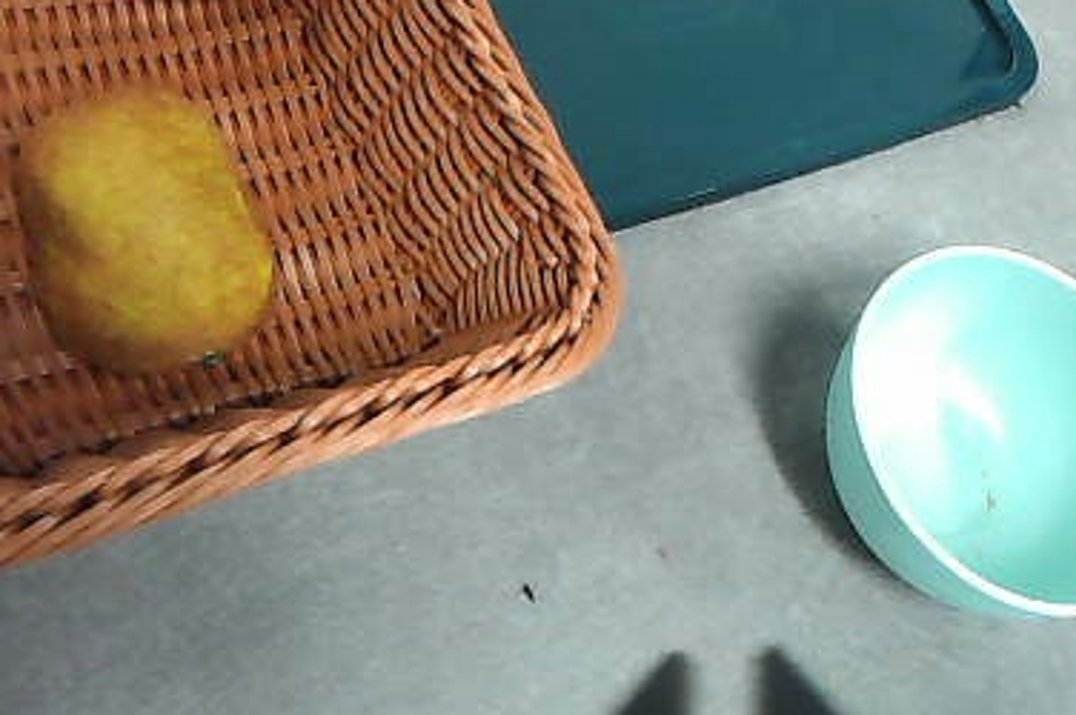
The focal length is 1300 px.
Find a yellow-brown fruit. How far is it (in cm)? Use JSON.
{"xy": [138, 227], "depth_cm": 30.6}
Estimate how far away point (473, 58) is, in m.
0.36
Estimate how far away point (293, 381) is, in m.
0.35
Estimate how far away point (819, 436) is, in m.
0.43
